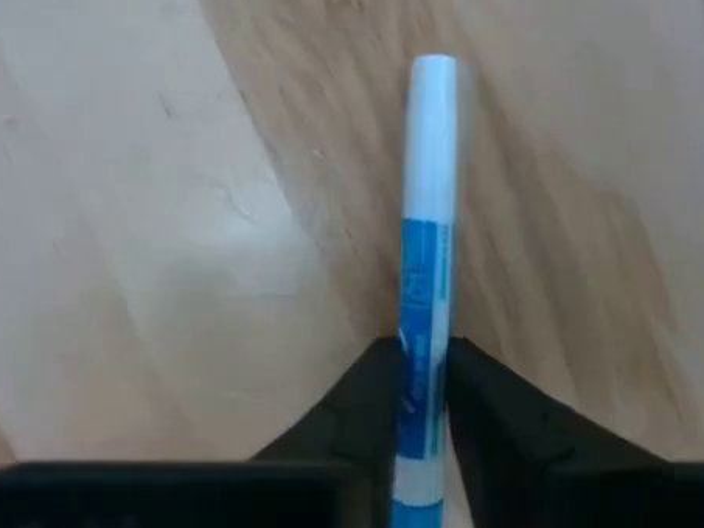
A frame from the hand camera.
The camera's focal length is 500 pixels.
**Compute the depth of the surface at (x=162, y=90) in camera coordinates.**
About 10.4 centimeters

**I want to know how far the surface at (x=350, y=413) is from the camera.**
About 7.0 centimeters

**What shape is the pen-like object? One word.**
Cylindrical

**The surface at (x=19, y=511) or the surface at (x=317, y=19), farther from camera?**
The surface at (x=317, y=19)

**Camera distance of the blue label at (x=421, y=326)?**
About 9.0 centimeters

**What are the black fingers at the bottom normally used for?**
Gripping and holding objects

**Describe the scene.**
A blue and white marker-like object is positioned between the dark fingers of a gripper. Behind it is a light wooden surface with a brown grain pattern and a soft glare on the left.

